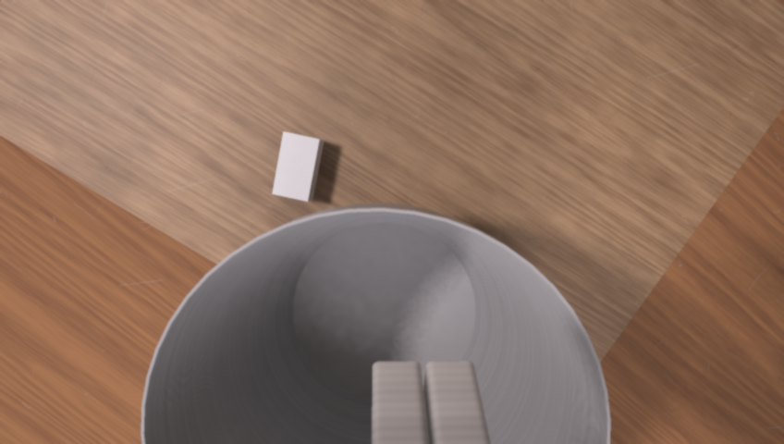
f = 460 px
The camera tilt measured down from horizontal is 83°.
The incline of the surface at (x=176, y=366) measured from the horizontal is 87°.
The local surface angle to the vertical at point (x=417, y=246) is 90°.
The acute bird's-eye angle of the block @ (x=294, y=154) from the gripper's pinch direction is 78°.
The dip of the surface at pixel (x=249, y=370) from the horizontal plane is 78°.
